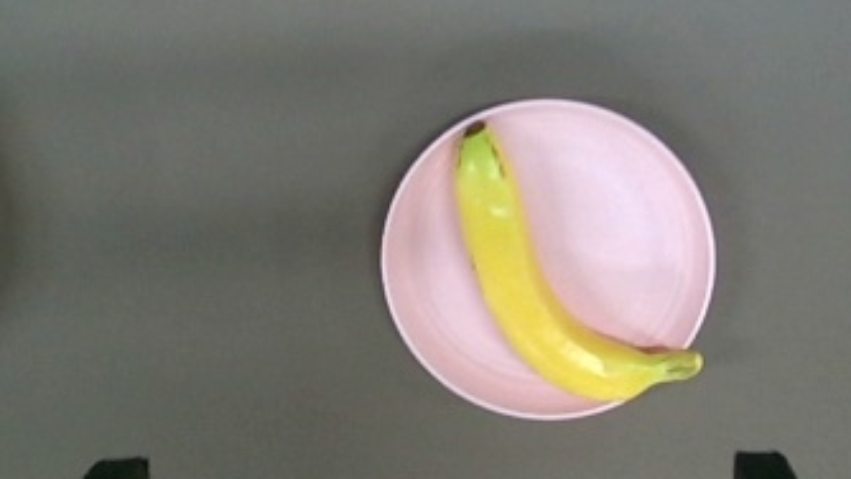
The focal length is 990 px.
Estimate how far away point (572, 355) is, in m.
0.575
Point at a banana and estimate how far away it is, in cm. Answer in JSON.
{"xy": [538, 294], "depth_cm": 57.5}
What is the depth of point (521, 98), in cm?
59.0
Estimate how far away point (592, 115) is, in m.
0.576
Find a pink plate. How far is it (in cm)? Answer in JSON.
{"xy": [643, 200], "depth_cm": 59.1}
